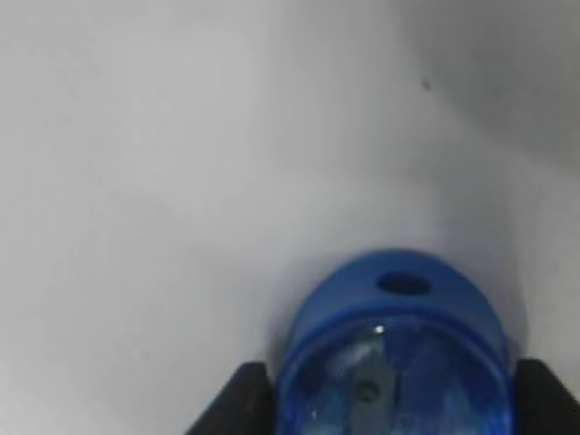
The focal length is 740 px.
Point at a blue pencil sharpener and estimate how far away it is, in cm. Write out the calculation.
Position in the image: (396, 379)
Opposite edges: (277, 378), (510, 391)
Apparent size = √((510 - 277)² + (391 - 378)²) = 233 px
Real size ≈ 3.3 cm
Distance from the camera = focal length × real size / apparent size = 740 × 3.3 / 233 = 10.5 cm
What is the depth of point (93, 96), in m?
0.106
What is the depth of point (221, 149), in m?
0.109
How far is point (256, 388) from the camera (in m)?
0.105
